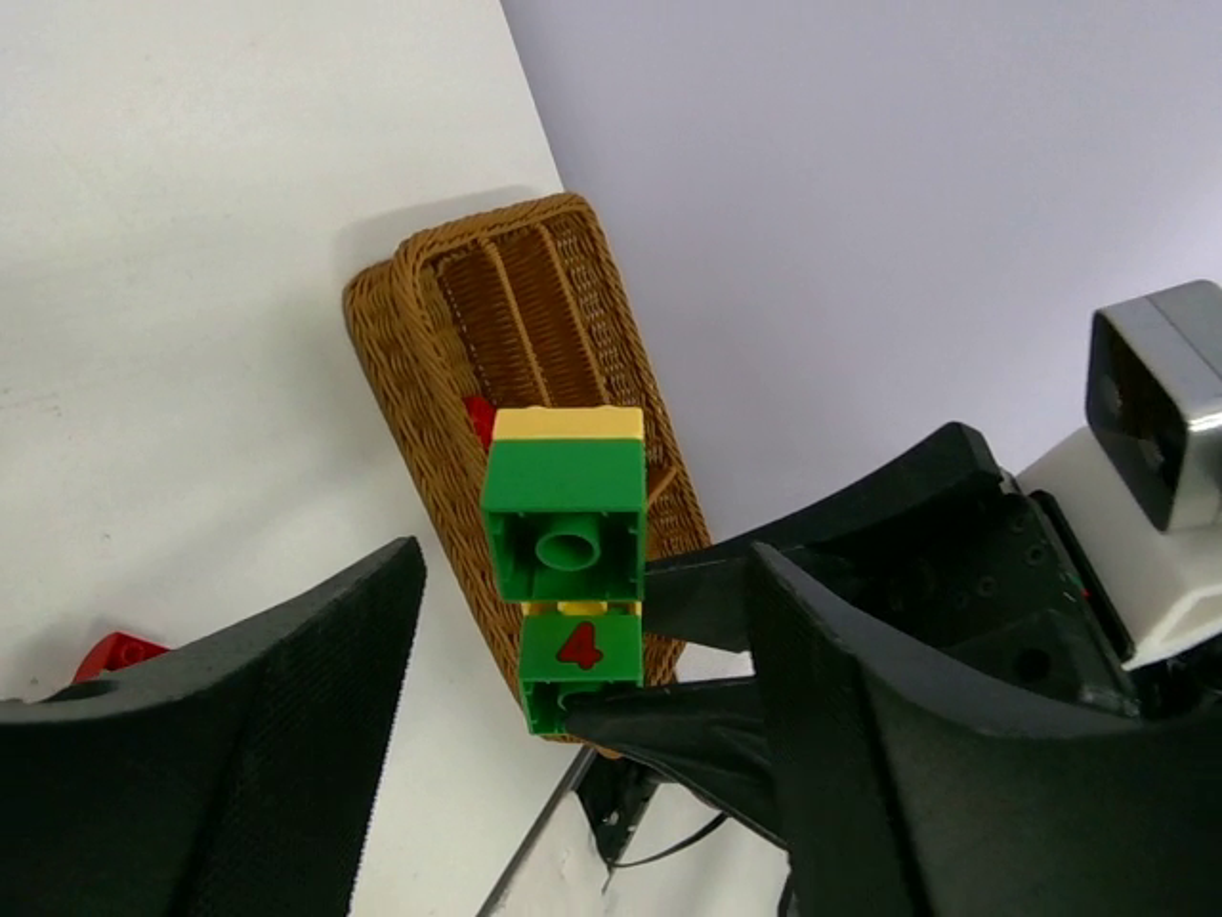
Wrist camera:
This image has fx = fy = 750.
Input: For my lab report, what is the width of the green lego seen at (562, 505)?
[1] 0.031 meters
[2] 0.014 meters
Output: [1] 0.031 meters
